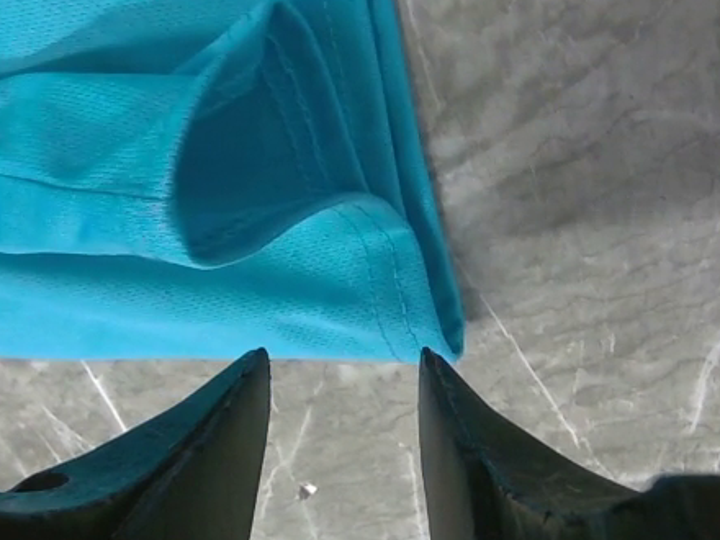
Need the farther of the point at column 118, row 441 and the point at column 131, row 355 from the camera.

the point at column 131, row 355

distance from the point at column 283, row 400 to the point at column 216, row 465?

about 135 millimetres

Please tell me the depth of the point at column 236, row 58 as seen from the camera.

about 127 millimetres

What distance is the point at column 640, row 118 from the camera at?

about 138 millimetres

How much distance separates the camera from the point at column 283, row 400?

about 232 millimetres

